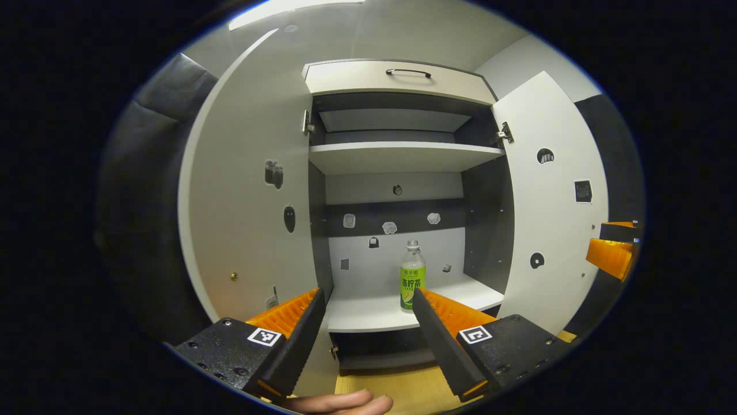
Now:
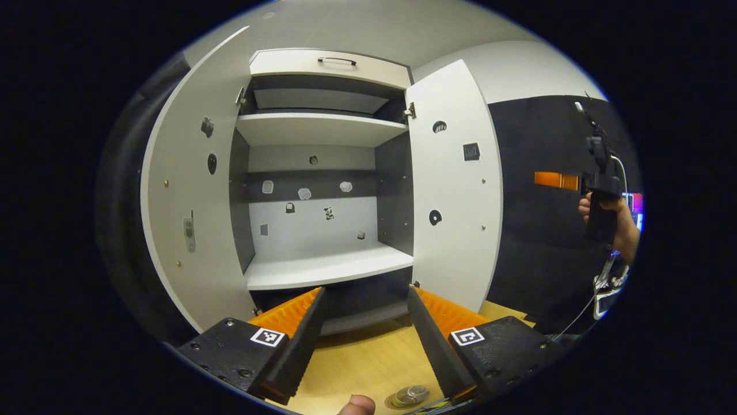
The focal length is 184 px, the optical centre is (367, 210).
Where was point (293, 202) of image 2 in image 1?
[377, 236]
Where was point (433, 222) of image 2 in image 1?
[534, 265]
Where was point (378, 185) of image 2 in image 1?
[467, 215]
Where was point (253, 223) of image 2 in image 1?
[333, 258]
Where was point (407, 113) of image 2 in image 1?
[502, 135]
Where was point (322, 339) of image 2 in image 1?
[389, 369]
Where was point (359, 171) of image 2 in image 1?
[447, 200]
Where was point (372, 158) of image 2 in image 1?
[460, 184]
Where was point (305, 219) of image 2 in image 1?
[389, 253]
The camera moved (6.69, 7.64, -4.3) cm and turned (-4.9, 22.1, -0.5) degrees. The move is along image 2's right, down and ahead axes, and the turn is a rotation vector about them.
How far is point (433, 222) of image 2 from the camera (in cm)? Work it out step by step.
Match in image 1: (534, 265)
Lens distortion: too large to triangulate
Depth ≈ 41.0 cm
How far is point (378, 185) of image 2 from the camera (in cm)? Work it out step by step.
Match in image 1: (467, 215)
Lens distortion: too large to triangulate
Depth ≈ 71.6 cm
